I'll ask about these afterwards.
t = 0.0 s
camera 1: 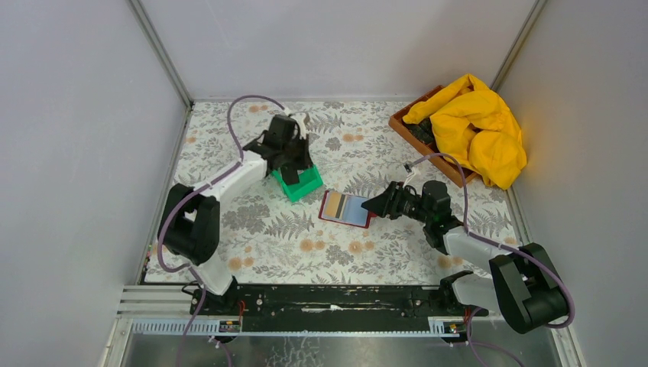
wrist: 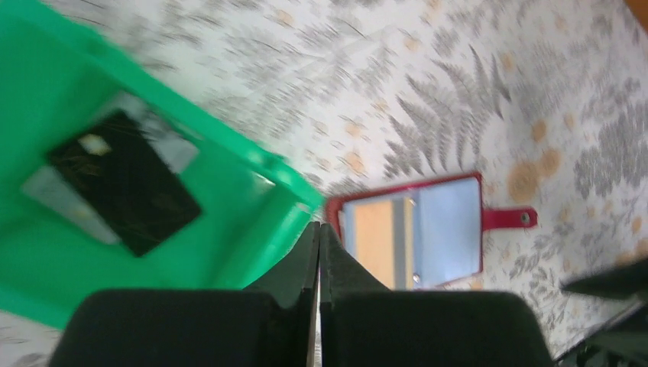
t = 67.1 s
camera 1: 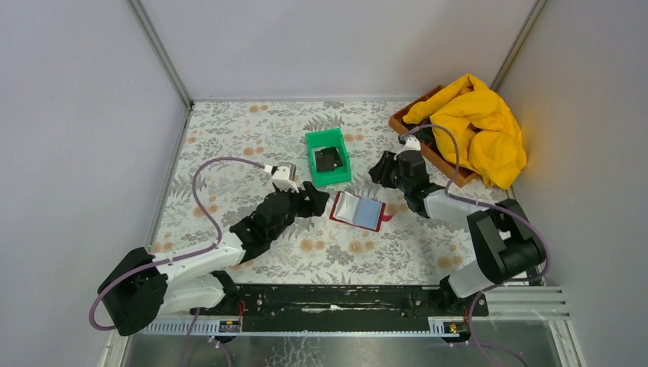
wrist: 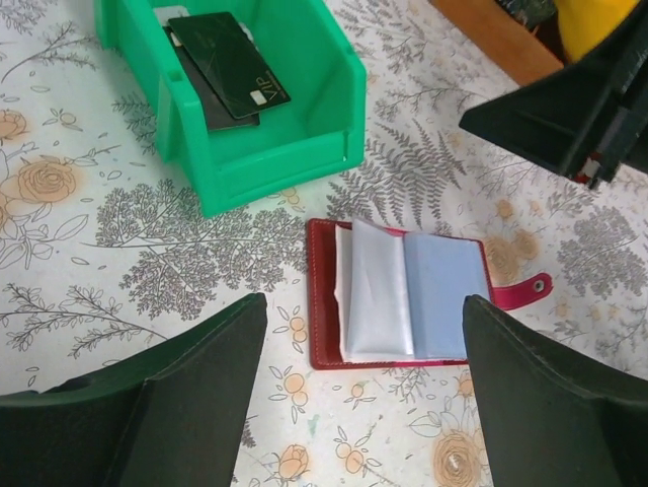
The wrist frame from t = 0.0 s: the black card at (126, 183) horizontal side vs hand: left
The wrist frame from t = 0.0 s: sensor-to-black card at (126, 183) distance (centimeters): 21.1
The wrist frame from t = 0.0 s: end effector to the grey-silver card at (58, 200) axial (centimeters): 4.1
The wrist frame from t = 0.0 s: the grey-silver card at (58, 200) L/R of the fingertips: left
